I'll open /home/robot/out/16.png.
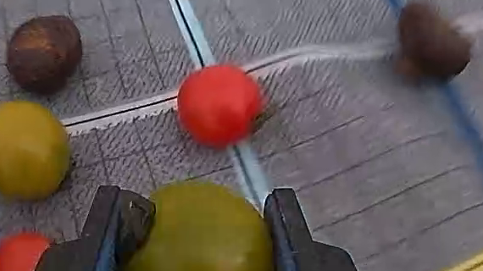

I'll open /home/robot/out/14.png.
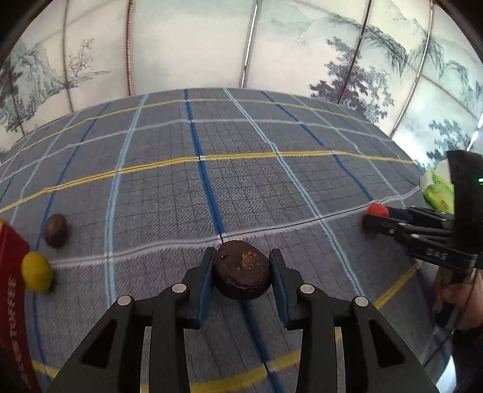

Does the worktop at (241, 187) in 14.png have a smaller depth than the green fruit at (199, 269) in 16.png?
no
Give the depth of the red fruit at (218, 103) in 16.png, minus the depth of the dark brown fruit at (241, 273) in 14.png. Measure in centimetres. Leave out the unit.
9.5
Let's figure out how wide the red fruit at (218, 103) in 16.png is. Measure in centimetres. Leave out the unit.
3.1
